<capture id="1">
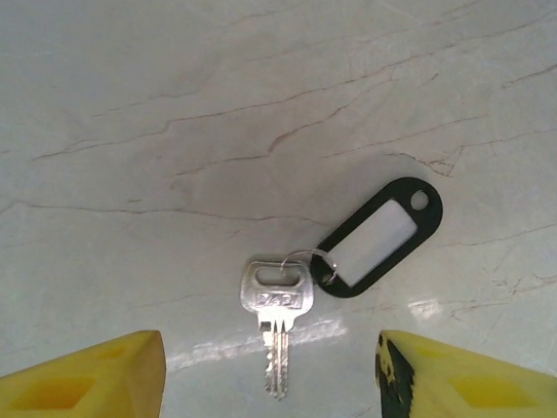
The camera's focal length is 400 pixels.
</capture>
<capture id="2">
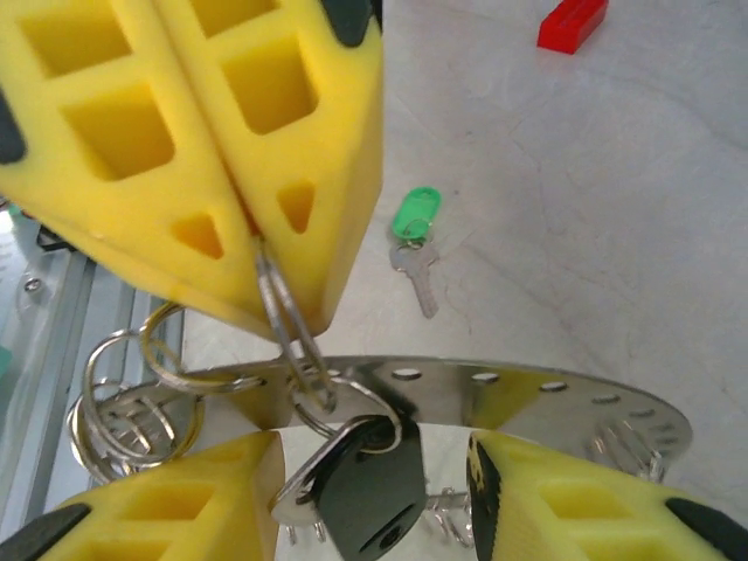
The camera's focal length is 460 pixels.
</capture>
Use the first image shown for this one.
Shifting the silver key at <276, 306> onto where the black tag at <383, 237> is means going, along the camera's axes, 1.4 inches to the right, 0.9 inches up and 0.2 inches back.
